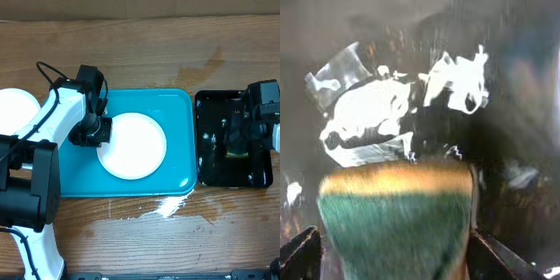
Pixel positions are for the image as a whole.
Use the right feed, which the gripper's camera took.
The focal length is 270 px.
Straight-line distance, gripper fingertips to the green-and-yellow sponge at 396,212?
about 2.2 centimeters
